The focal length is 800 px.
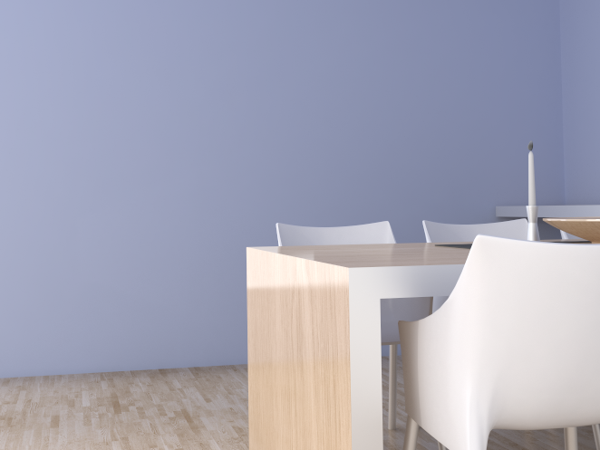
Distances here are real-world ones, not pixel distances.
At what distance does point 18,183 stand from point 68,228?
1.13 feet

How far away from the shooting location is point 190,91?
169 inches

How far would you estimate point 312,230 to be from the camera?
9.91 ft

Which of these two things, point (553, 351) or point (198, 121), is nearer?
point (553, 351)

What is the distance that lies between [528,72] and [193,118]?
2052 mm

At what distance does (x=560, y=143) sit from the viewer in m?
4.93

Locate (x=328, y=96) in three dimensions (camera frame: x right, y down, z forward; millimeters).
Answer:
(161, -727, 4521)

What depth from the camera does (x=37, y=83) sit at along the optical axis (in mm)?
4078

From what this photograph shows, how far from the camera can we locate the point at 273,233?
14.6ft

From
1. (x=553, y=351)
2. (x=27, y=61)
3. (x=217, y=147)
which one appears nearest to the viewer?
(x=553, y=351)

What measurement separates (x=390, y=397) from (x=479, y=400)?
156 centimetres

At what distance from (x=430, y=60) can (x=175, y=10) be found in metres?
1.51

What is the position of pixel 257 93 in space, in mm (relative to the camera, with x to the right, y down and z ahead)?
(-233, -727, 4407)

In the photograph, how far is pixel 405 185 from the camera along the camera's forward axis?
4658 mm

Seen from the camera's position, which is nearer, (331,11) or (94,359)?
(94,359)

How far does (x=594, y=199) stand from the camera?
4.68 meters

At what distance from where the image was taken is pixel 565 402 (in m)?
1.58

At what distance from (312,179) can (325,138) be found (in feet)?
0.80

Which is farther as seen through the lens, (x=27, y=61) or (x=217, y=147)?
(x=217, y=147)

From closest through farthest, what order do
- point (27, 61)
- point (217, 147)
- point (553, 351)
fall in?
point (553, 351)
point (27, 61)
point (217, 147)

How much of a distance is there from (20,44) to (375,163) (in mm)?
2044

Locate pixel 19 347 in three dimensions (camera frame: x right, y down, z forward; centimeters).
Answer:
(-144, 63, 408)

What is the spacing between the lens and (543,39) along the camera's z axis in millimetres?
4893
